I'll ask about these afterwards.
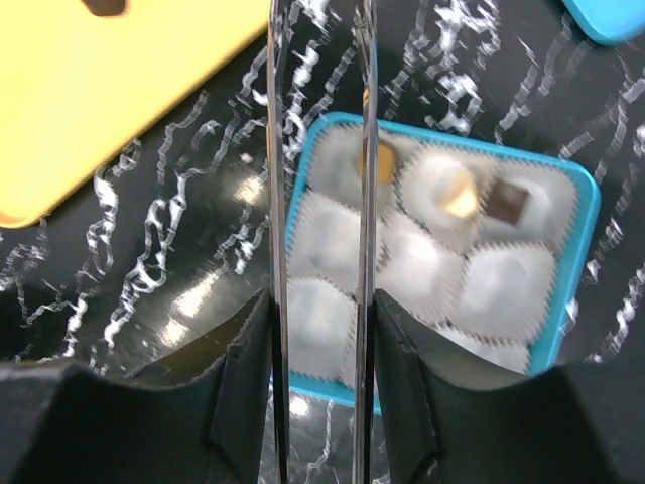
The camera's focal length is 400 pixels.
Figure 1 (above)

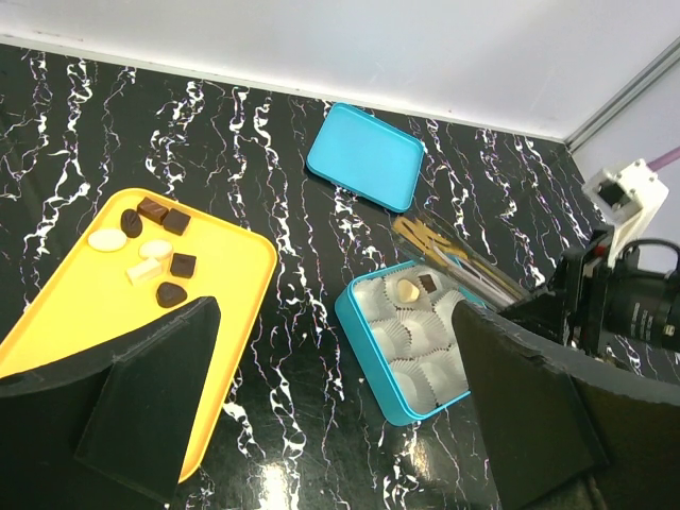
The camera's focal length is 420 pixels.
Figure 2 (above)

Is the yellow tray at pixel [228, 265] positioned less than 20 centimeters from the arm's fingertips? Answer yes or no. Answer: no
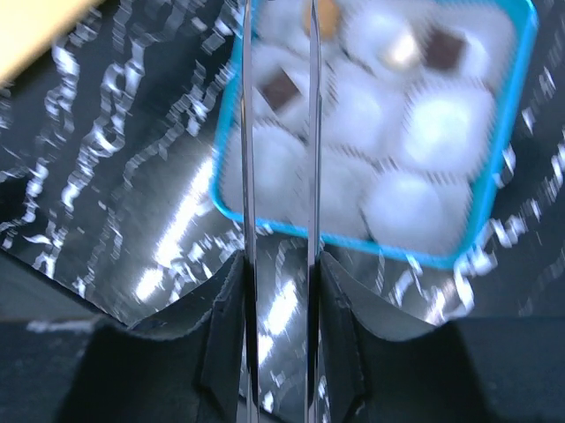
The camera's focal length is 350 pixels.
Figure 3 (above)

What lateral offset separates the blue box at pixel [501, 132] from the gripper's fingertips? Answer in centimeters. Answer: 14.6 centimeters to the right
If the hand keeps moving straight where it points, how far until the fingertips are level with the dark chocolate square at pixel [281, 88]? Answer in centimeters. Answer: roughly 17.2 centimeters
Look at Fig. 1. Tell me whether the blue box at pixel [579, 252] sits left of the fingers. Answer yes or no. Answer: no
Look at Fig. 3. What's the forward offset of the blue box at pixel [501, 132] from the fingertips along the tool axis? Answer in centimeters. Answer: roughly 10.7 centimeters
